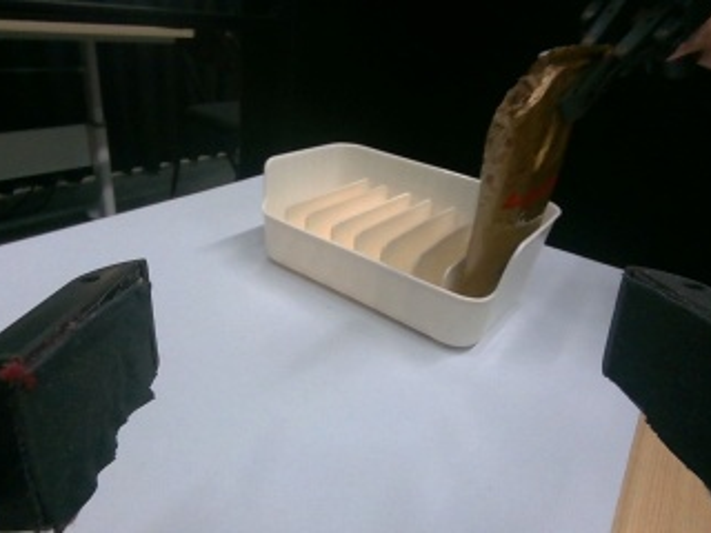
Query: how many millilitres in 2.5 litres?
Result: 2.5 litres is 2500 millilitres.
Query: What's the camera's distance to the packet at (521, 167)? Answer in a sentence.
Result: The packet at (521, 167) sits about 12.6 inches away.
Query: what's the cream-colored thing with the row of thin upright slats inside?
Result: It's a storage tray or rack with built-in dividers.
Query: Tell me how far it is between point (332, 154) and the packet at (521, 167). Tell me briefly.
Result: Roughly 9.1 inches.
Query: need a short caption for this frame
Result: A brown packet is held upright at one end of a cream divided rack on a white table.
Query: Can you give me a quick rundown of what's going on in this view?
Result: A cream-colored rack with dividers sits on a white tabletop, and a dark gripper at the upper right is holding a shiny brown packet at one end of it. Two dark gripper fingers show at the left and right edges. The background is mostly dark, with part of another table at the upper left.
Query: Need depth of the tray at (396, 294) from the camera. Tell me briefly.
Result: Close to 14.6 inches.
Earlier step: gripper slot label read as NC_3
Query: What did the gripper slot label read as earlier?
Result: The gripper slot label read as NC_3.
